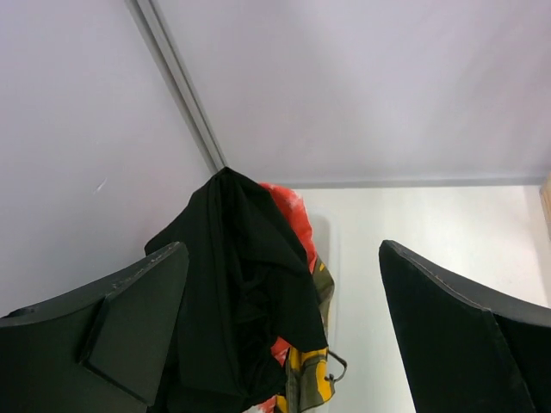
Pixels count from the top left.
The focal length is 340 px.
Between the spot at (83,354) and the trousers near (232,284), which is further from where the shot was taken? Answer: The farther one is the trousers near (232,284).
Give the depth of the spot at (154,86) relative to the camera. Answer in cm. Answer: Depth: 51.4 cm.
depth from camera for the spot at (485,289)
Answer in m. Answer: I'd estimate 0.090 m.
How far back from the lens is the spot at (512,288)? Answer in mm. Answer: 474 mm from the camera.
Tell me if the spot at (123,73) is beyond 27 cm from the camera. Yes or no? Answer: yes
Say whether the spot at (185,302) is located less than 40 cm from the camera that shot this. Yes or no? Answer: yes
